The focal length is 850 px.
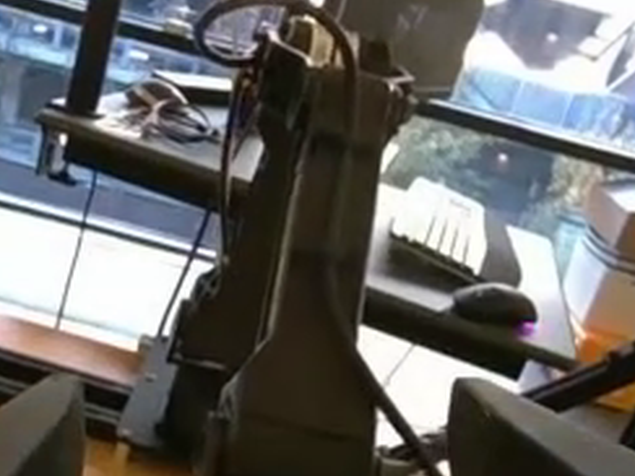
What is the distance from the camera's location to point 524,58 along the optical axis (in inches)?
139.17

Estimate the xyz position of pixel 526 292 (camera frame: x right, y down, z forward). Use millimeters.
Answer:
(288, 78, 1237)

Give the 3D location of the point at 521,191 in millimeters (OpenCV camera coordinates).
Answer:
(825, -189, 3660)

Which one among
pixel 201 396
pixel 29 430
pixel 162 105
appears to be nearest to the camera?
pixel 29 430

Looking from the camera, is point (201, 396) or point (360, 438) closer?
point (360, 438)

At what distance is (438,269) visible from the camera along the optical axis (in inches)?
48.18

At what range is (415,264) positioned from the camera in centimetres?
121.4

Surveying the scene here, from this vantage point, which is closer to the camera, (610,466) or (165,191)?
(610,466)

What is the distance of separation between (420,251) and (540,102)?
8.307ft

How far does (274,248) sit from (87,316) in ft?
7.42

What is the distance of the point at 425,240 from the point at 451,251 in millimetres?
44

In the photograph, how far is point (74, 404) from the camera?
0.308 ft

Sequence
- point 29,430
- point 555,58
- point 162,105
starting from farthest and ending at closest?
point 555,58 > point 162,105 > point 29,430

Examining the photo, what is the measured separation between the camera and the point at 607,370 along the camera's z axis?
2.319 feet

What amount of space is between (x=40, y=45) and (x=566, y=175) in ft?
7.28

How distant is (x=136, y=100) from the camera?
4.358 feet

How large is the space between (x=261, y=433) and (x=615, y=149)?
11.517 ft

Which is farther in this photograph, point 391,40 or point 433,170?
point 433,170

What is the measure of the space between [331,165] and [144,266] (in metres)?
2.87

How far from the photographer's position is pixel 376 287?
1105mm

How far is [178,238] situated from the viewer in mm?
3429

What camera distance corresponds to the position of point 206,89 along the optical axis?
1.45 meters

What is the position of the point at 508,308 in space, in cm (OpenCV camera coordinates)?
(24.1, 9.2, 113.1)
